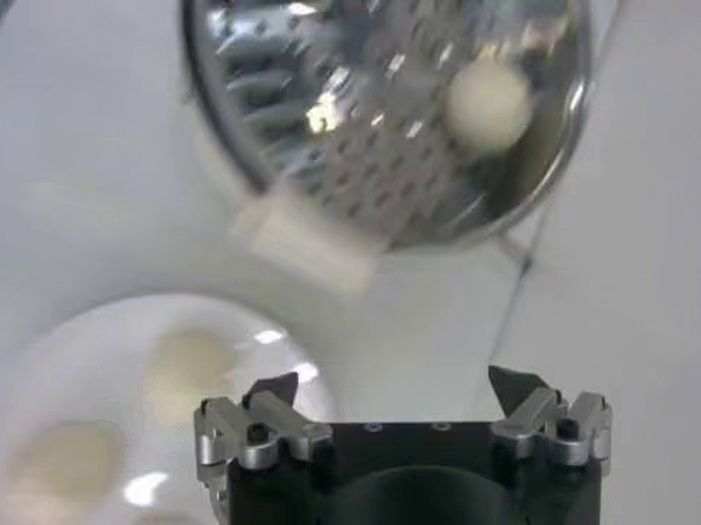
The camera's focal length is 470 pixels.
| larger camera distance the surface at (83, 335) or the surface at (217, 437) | the surface at (83, 335) |
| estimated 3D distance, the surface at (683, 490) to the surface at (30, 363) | 0.559 metres |
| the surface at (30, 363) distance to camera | 0.406 metres |
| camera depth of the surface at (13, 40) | 0.402 metres |
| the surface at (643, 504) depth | 0.391 metres |
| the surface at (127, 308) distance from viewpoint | 0.430 metres |
